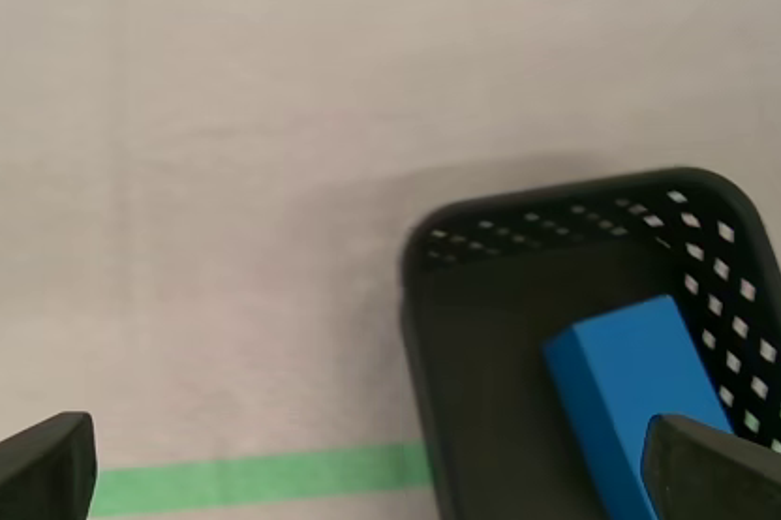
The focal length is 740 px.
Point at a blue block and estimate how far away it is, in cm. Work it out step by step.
Pixel: (627, 365)
Edge pixels: (580, 445), (711, 388)
Apparent span = √((711 - 580)² + (445 - 388)²) = 143 px
True span ≈ 5.3 cm
Distance = focal length × true span / apparent span = 740 × 5.3 / 143 = 27.4 cm
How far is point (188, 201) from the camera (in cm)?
33.4
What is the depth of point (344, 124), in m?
0.340
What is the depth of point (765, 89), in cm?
34.1
